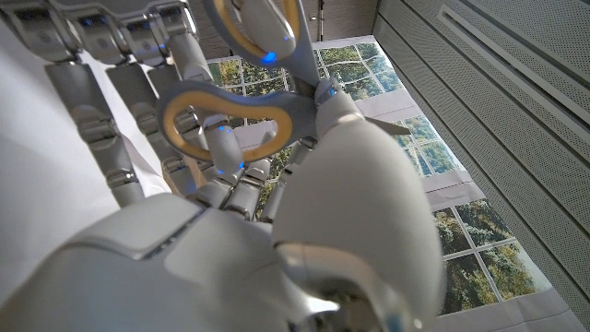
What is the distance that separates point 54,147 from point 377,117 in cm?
83.1

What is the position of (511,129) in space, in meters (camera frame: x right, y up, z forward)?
(1.179, 0.223, 1.139)

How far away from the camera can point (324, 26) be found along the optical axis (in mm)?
1982

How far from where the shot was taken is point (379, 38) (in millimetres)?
2048

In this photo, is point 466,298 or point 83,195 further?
point 466,298

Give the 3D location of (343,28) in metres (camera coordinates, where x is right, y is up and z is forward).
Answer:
(0.442, 1.336, 2.045)

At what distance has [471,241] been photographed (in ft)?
1.88

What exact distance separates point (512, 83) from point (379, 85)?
823 millimetres

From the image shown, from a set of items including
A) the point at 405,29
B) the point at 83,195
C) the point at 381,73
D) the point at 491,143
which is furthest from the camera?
the point at 405,29

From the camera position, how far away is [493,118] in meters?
1.21

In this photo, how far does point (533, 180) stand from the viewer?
1.09m

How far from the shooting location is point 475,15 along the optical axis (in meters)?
1.21

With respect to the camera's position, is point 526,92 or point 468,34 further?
point 468,34

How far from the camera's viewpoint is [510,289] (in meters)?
0.52

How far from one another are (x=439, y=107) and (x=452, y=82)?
0.589 ft

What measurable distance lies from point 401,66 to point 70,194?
2.19 m

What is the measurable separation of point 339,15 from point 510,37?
134.6 cm

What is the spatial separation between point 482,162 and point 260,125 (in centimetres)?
142.9

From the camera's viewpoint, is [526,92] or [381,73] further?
[526,92]

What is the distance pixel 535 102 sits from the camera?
102.6 centimetres

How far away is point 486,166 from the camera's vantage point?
1.30m

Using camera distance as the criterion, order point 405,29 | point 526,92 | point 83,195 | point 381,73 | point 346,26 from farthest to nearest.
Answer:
1. point 346,26
2. point 405,29
3. point 526,92
4. point 381,73
5. point 83,195

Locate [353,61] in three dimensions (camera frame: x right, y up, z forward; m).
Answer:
(0.268, 0.508, 1.008)
